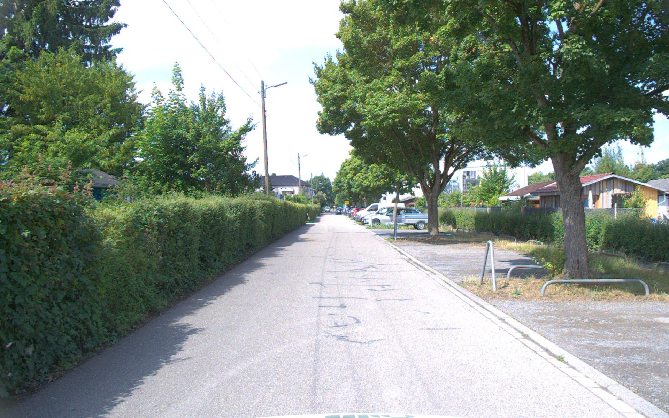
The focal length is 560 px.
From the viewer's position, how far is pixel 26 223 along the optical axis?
15.2ft

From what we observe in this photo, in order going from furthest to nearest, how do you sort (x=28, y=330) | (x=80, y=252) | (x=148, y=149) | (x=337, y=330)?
(x=148, y=149) > (x=337, y=330) > (x=80, y=252) > (x=28, y=330)

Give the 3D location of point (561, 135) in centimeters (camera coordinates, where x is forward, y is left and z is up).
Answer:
(1054, -415, 125)

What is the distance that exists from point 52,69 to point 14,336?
19.8m

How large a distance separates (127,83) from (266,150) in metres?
8.14

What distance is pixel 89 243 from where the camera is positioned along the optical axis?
5.95m

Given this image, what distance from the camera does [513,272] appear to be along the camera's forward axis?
1302 cm

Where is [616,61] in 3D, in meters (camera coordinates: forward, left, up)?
(9.46, -4.64, 2.30)

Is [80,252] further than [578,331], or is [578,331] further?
[578,331]

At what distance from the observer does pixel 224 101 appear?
22.6 metres

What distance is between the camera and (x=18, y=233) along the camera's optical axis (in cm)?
442

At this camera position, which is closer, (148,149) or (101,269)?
(101,269)

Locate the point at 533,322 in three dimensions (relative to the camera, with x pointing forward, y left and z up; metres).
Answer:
(7.65, -2.64, -1.52)

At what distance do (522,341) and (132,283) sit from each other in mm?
4890

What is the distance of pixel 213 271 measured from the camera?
1221 cm

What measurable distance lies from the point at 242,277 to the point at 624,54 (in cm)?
826

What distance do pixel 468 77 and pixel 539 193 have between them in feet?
72.7

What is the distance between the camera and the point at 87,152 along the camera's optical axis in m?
15.3

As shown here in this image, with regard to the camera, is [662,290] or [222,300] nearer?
[222,300]

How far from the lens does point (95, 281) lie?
6.16m

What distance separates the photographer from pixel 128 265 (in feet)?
23.8

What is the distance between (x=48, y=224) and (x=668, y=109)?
9.12 m

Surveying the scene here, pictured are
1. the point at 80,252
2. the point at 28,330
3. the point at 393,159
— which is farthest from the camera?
the point at 393,159
